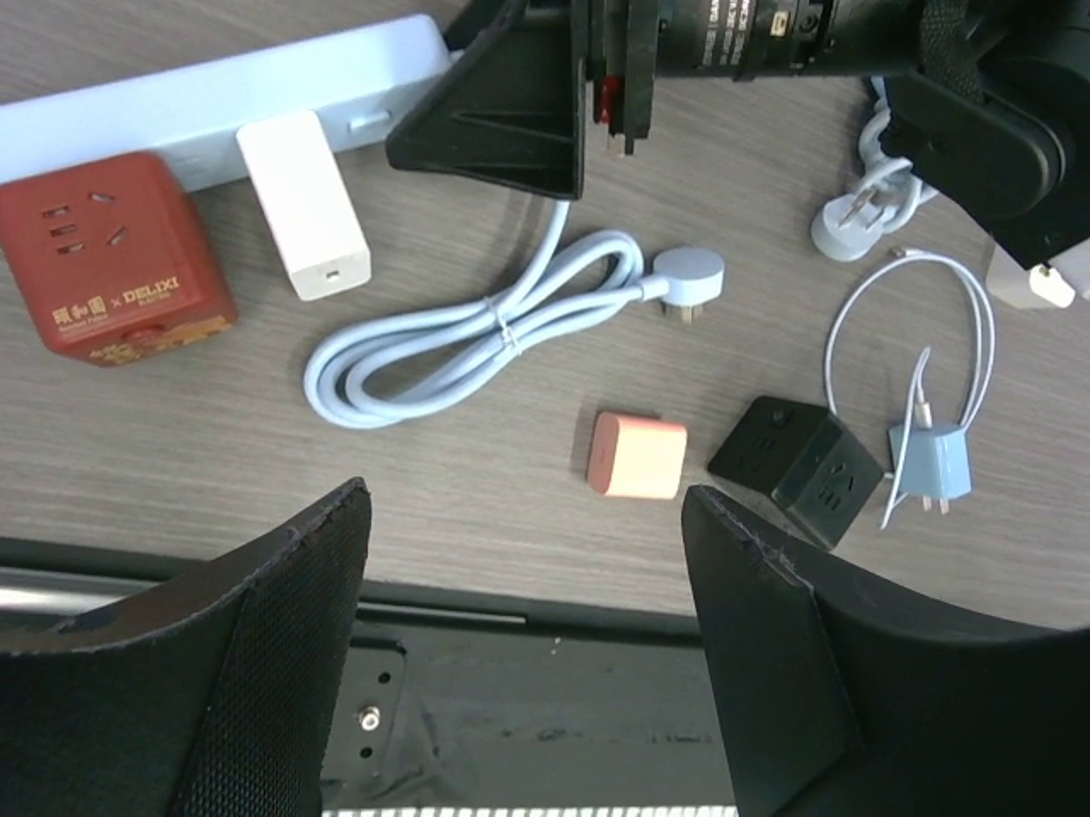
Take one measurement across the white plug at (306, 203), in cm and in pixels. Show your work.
Actual span ≈ 3.0 cm
Endpoints: (266, 219), (344, 189)
Apparent span = √((344 − 266)² + (219 − 189)²) = 84 px
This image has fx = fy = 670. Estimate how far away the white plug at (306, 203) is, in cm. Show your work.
Distance = focal length × actual span ÷ apparent span = 670 × 3.0 ÷ 84 = 23.9 cm
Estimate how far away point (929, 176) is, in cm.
21.4
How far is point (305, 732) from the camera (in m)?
0.10
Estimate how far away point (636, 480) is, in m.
0.35
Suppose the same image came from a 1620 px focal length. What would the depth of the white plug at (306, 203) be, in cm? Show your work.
Distance = focal length × actual span ÷ apparent span = 1620 × 3.0 ÷ 84 = 57.9 cm
